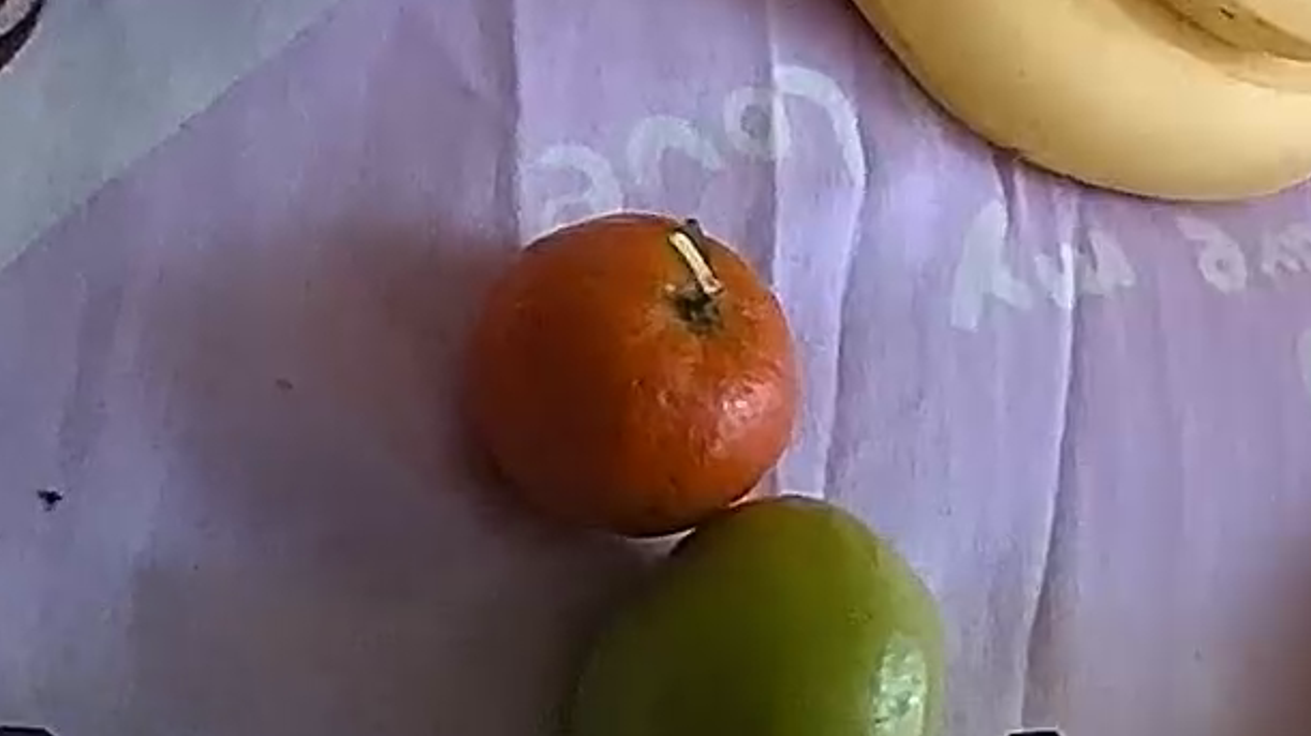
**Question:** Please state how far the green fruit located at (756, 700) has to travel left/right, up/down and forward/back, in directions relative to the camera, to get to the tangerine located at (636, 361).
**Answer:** 0.5 inches left / 1.4 inches up / 0.3 inches forward

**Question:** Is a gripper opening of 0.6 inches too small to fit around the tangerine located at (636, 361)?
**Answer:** yep

